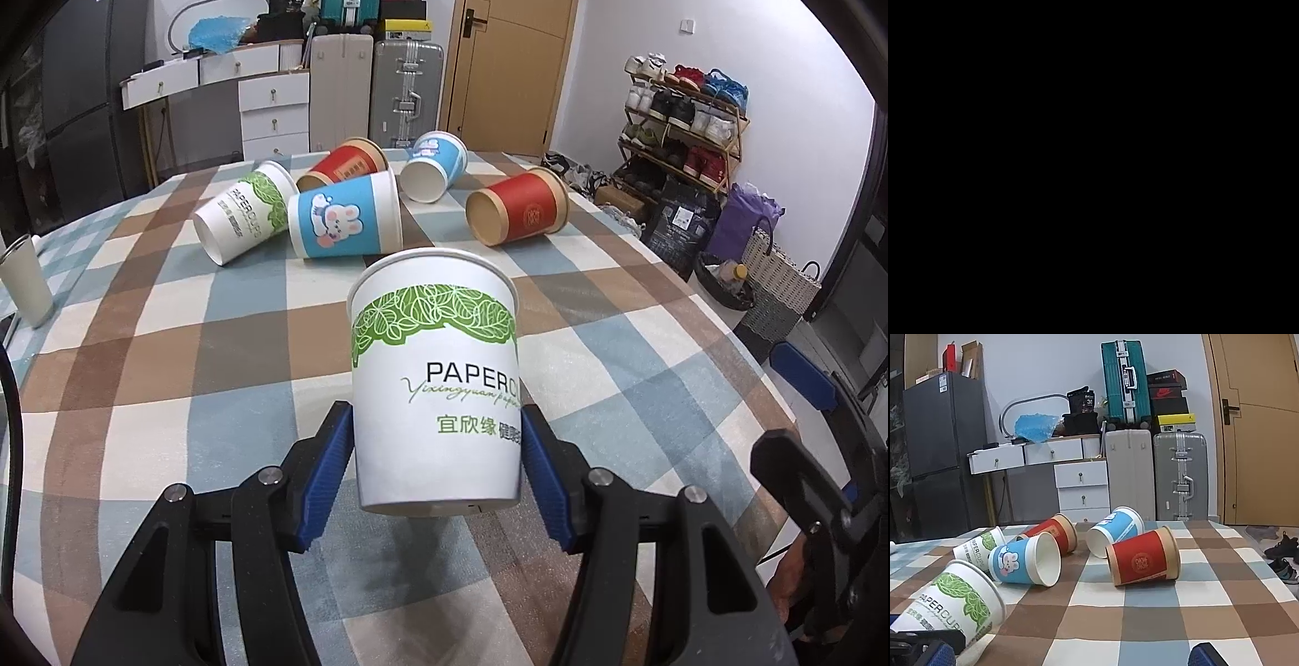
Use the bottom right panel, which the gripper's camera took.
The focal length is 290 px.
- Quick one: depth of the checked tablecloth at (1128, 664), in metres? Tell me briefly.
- The checked tablecloth at (1128, 664) has a depth from the camera of 0.207 m.
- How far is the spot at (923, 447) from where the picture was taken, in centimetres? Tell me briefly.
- Along the camera's viewing axis, the spot at (923, 447) is 195.1 cm out.
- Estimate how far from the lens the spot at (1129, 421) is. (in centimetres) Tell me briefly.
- Relative to the camera, the spot at (1129, 421) sits at a depth of 183.6 cm.
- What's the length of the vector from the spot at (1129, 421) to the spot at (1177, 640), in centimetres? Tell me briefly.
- distance from the spot at (1129, 421) to the spot at (1177, 640) is roughly 173.9 cm
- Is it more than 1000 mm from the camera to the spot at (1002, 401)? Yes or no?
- yes
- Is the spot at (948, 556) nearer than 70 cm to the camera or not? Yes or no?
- yes
